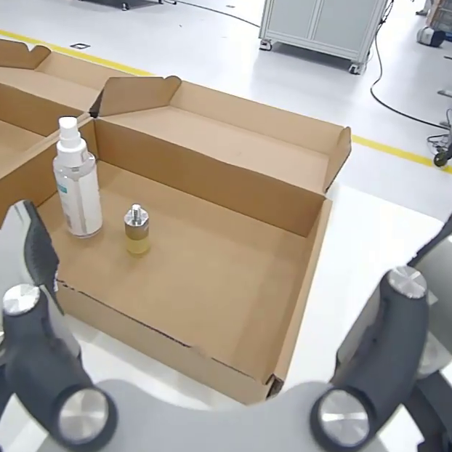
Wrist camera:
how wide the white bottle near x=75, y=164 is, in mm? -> 38mm
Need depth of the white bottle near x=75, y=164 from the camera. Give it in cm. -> 32.9cm
